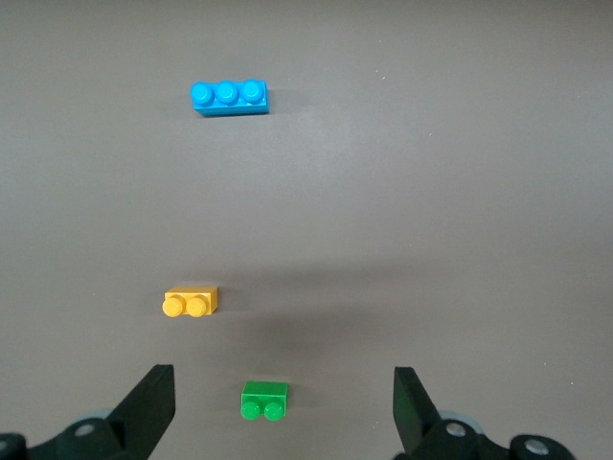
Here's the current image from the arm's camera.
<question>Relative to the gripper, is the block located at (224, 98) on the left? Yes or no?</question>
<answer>yes</answer>
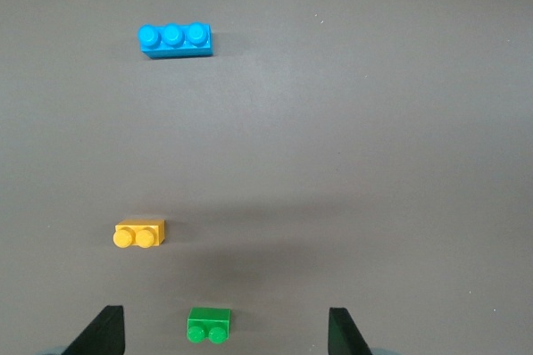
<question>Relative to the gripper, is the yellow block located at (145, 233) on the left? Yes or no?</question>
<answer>yes</answer>
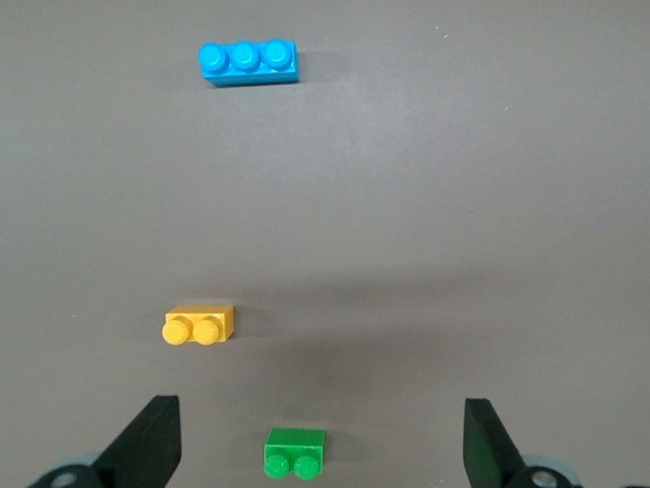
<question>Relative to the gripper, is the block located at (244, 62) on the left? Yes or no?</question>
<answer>yes</answer>
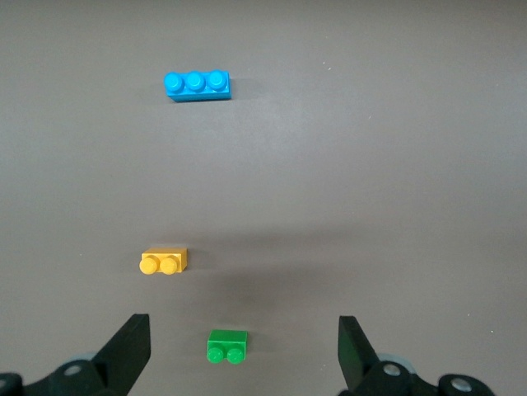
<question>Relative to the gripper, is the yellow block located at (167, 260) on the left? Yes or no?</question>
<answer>yes</answer>
